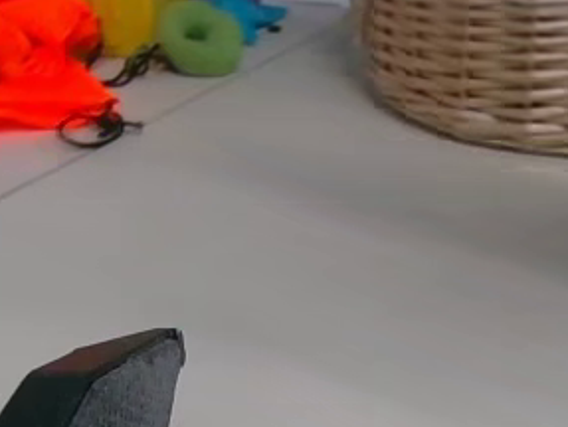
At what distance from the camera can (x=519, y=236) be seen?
31.8 centimetres

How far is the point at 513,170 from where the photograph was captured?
37.7cm

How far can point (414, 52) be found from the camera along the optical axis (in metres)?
0.419

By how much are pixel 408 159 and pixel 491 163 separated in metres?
0.041

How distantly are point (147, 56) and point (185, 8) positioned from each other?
0.145 ft

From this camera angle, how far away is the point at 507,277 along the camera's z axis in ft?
0.948

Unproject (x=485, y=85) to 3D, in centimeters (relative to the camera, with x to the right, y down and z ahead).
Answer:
(10.2, -6.4, 39.5)

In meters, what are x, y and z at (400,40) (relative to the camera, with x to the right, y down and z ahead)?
(0.063, -0.092, 0.427)

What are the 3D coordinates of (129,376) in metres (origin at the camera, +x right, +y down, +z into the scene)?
(-0.017, 0.018, 0.085)

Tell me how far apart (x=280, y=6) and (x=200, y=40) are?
150 mm

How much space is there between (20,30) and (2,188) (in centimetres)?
14.3

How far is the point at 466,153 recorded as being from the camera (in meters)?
0.392

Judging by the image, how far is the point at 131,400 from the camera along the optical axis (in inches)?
3.37

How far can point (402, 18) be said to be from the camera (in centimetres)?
42.2

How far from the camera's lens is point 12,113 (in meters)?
0.418

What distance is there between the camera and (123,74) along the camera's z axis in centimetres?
49.0

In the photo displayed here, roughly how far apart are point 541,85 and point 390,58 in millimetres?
88
